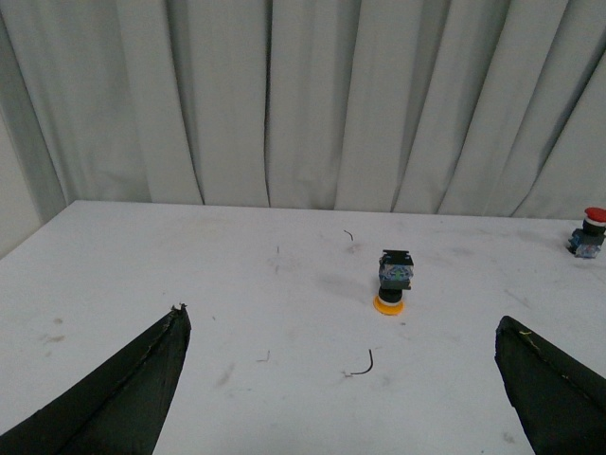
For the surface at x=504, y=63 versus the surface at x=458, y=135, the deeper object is the surface at x=458, y=135.
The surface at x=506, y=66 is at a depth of five hundred thirty millimetres.
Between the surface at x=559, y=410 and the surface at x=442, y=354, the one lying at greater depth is the surface at x=442, y=354.
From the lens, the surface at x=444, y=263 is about five hundred seventy-seven millimetres away.
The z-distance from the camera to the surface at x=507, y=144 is five hundred ninety-seven millimetres.
